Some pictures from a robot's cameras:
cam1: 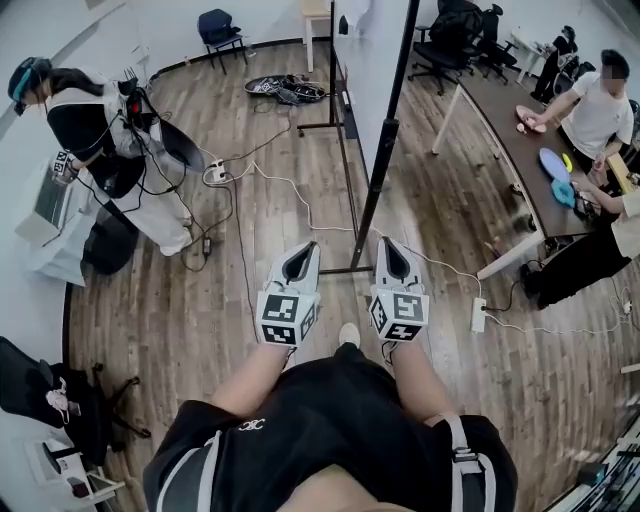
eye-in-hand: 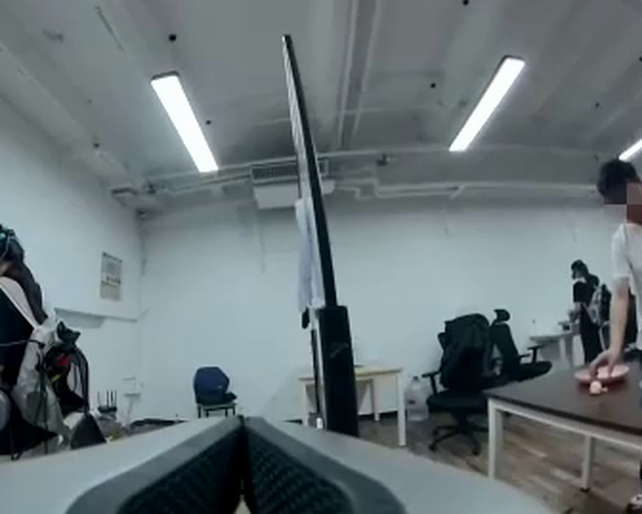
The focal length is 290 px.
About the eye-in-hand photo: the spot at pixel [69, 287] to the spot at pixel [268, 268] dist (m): 2.30
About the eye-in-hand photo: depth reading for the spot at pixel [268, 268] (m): 3.60
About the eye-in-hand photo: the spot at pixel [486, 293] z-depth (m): 3.61
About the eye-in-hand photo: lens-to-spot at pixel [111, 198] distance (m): 2.88
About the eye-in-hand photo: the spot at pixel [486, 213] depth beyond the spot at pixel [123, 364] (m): 1.12
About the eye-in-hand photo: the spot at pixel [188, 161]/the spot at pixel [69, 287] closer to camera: spot at pixel [69, 287]
